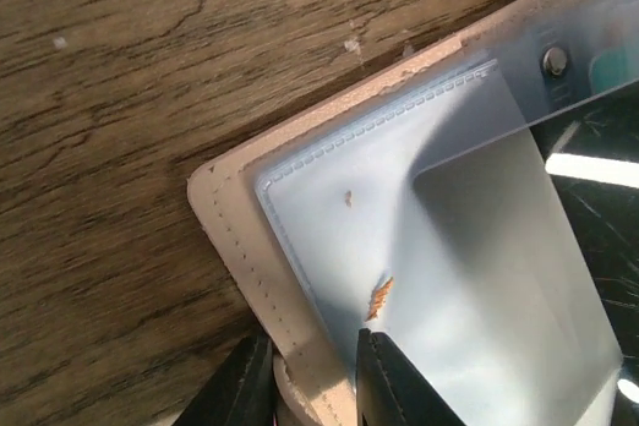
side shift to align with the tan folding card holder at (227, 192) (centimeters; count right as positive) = -1.6
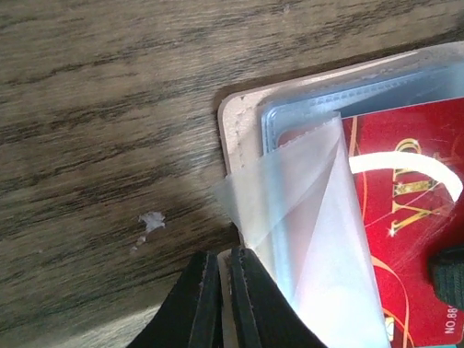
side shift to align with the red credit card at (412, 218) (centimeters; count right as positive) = +5.6
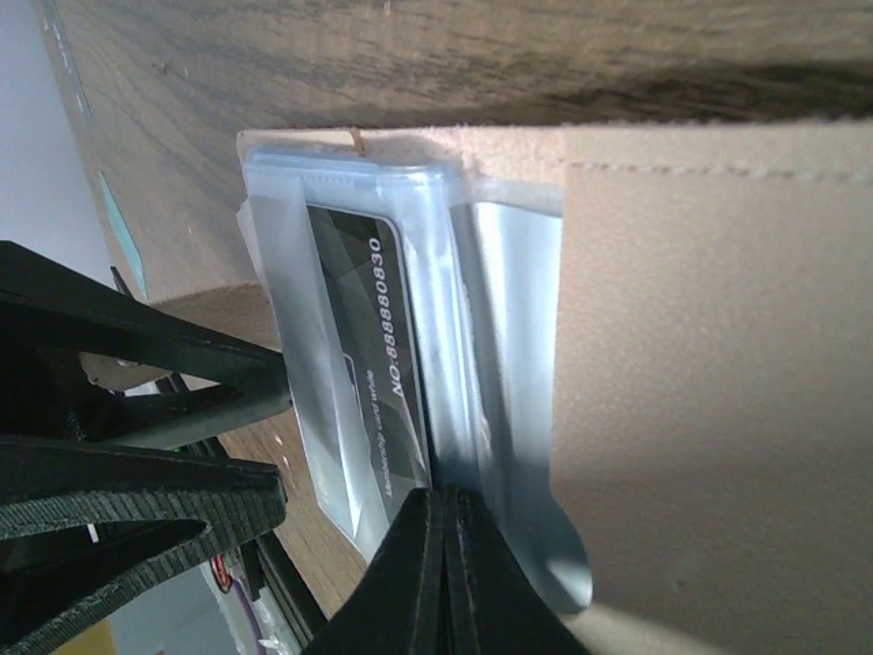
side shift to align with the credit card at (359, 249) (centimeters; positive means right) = -1.3
